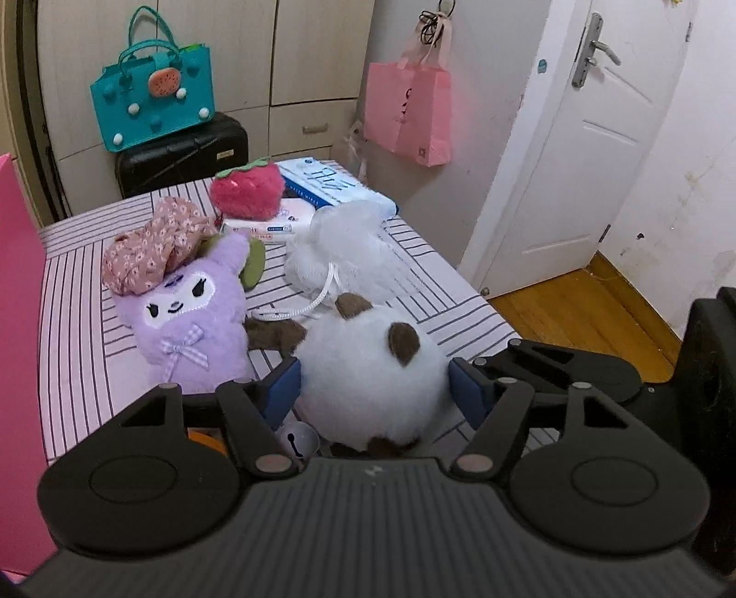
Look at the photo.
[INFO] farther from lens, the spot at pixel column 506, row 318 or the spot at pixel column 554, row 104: The spot at pixel column 506, row 318.
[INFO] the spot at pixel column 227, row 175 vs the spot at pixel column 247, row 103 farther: The spot at pixel column 247, row 103.
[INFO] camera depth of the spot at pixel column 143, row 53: 22.4 in.
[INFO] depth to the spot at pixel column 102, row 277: 6.9 in.
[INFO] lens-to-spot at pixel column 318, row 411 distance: 5.1 in.
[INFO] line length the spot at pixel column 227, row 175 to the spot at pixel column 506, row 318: 44.3 in.
